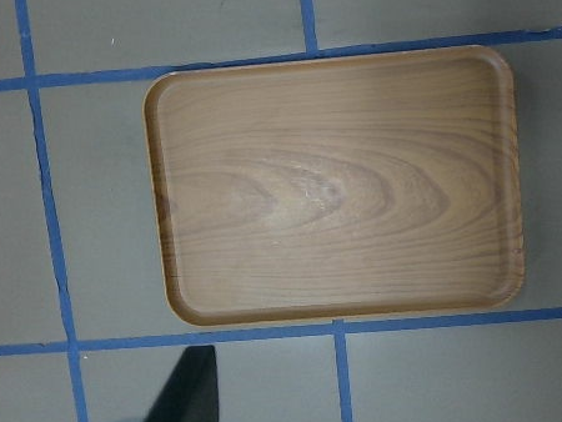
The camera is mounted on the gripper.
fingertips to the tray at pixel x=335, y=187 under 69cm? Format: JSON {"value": true}
